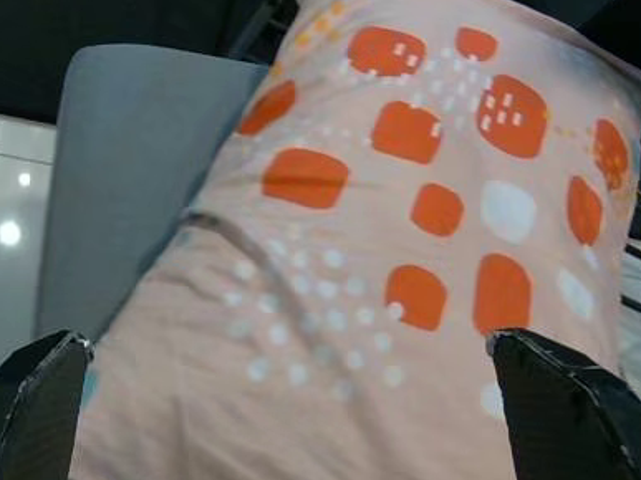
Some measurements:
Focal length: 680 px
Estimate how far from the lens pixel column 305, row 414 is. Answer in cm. Roughly 41.0 cm from the viewpoint.
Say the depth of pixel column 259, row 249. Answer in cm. Looks like 45.8 cm.
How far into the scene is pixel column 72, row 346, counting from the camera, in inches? 4.0 in, roughly.
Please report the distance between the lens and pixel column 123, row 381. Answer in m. 0.408 m or so.
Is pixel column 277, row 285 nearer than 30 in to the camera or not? yes
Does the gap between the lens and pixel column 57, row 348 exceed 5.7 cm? yes
